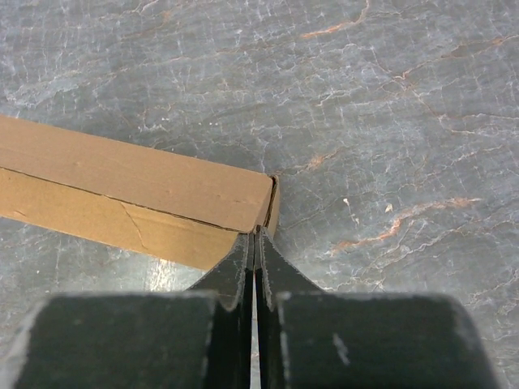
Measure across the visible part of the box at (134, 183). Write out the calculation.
Actual size ~ 6.3 cm
Edge pixels: (120, 247), (143, 147)
Size in pixels = sqrt((143 - 120)**2 + (247 - 147)**2) = 103 px
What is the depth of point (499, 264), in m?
0.335
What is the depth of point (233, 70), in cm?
40.0
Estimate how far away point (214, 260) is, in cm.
17.5
